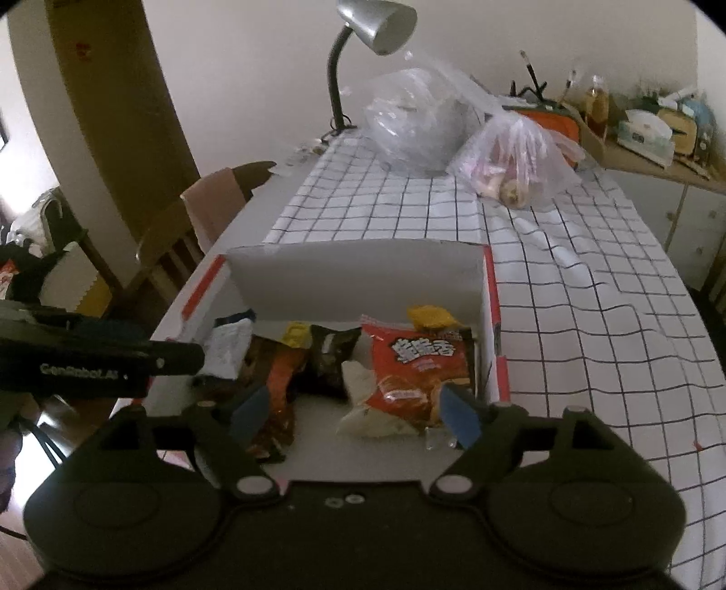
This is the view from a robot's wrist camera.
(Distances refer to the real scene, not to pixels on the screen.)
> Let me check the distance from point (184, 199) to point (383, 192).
~0.482 meters
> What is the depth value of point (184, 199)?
~0.715 meters
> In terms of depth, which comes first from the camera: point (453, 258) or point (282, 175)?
Point (453, 258)
